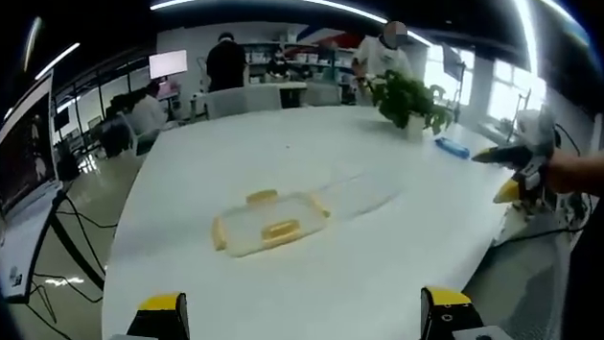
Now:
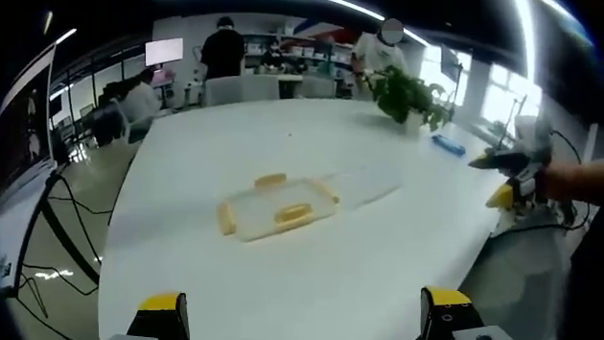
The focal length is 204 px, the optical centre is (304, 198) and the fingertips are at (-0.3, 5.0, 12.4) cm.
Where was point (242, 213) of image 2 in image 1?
[235, 228]
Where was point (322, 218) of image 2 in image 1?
[314, 232]
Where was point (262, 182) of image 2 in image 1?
[253, 199]
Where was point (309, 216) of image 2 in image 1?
[297, 232]
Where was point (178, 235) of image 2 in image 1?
[176, 250]
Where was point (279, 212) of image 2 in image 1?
[265, 230]
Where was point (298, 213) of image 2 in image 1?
[285, 230]
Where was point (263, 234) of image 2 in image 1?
[253, 250]
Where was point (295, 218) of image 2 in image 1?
[283, 234]
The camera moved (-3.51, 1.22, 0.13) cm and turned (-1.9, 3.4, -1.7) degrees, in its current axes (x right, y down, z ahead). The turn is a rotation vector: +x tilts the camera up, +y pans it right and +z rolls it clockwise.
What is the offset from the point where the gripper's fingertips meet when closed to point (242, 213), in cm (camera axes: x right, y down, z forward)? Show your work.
Same point in image 1: (235, 228)
Lens distortion: too large to triangulate
Estimated depth ≈ 32.6 cm
Right of the camera ≈ -10.1 cm
Down from the camera ≈ 2.4 cm
From the fingertips = (right, down, depth) − fingertips = (-10.1, 2.4, 32.6) − (-0.3, 5.0, 12.4) = (-9.8, -2.6, 20.2) cm
Between the fingers? no
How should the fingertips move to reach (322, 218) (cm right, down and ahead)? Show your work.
Same point in image 1: (314, 232)
Lens distortion: small
With the camera's turn undone = (314, 232) rotated by (1.9, -3.4, 1.7) degrees = (301, 225)
Parallax in x = 301 − 322 = -21 px
Pixels from centre = 301 − 304 = -3 px
Depth = (focal length × move right − pixels from centre × move ahead) / parallax = (204 × (-3.51) − (-3) × 0.13) / (-21) = (-716.04 − (-0.39)) / (-21) = -715.65 / (-21) = 34.1 cm
Right of the camera = (x − centre x) × depth / focal length = (322 − 304) × 34.1 / 204 = 3.0 cm
Down from the camera = (y − centre y) × depth / focal length = (218 − 198) × 34.1 / 204 = 3.3 cm
From the fingertips = (right, down, depth) − fingertips = (3.0, 3.3, 34.1) − (-0.3, 5.0, 12.4) = (3.3, -1.7, 21.7) cm
Between the fingers? no
